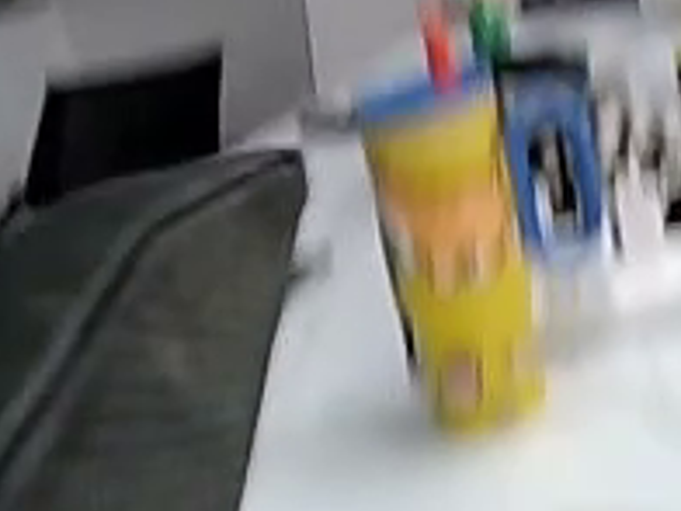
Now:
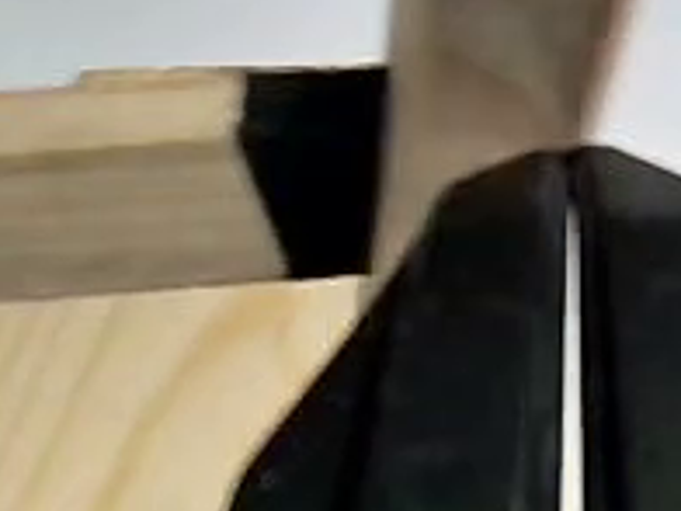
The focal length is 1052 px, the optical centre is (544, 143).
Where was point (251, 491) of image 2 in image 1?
on the gripper
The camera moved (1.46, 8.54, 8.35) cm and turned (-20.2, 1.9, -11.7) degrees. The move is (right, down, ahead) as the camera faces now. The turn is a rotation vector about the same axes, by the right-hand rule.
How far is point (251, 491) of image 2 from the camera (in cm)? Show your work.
Match in image 1: it moves with the camera, so can't triangulate
Depth by eye: about 6.5 cm
